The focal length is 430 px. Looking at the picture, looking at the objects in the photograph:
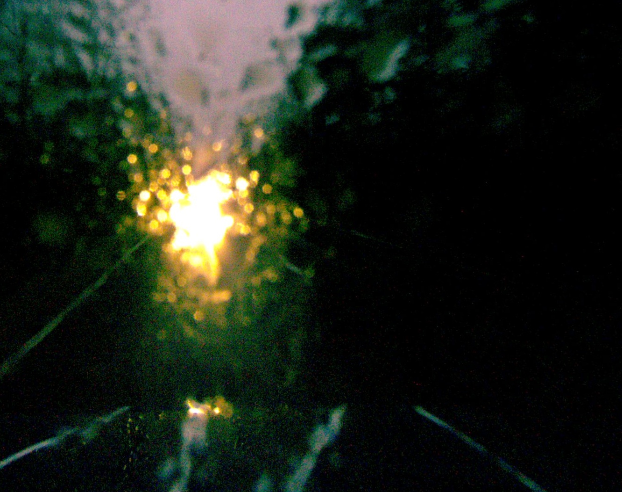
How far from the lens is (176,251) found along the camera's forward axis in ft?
34.5

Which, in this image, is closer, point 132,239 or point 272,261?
point 272,261

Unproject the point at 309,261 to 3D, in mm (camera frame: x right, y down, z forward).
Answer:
(-44, 323, 9623)

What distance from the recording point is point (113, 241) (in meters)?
13.2

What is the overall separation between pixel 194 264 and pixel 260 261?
4.62ft

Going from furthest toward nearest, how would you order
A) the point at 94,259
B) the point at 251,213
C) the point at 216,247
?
1. the point at 251,213
2. the point at 216,247
3. the point at 94,259

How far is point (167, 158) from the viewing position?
7204 cm

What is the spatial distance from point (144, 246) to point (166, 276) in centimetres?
433

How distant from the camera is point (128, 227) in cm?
1718

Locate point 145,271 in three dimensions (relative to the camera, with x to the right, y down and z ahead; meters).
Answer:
(-3.25, 0.55, 8.22)

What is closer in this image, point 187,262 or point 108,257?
point 187,262

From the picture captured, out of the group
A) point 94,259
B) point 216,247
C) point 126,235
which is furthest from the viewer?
point 126,235

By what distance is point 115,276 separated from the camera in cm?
754

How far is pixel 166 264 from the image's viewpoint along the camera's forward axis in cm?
875

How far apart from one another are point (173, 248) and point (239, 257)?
2.37m

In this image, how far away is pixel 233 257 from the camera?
975cm

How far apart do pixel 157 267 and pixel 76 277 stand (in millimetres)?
1636

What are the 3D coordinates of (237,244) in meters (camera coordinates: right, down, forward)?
(-1.99, -0.02, 11.88)

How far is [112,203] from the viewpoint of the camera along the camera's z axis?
118 ft

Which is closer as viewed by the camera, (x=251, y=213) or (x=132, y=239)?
(x=132, y=239)

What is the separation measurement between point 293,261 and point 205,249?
283 centimetres

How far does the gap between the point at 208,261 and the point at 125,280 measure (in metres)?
2.30

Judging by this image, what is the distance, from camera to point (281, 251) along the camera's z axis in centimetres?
1074
